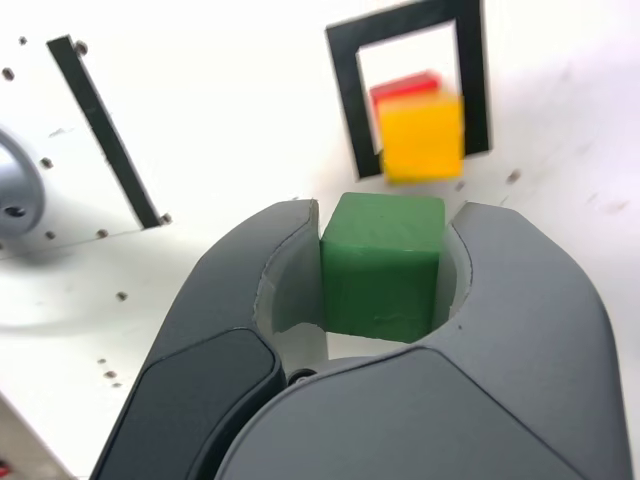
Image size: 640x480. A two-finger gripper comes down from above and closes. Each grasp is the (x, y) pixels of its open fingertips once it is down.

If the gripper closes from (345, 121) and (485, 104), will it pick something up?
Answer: Yes

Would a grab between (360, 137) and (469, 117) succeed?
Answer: Yes

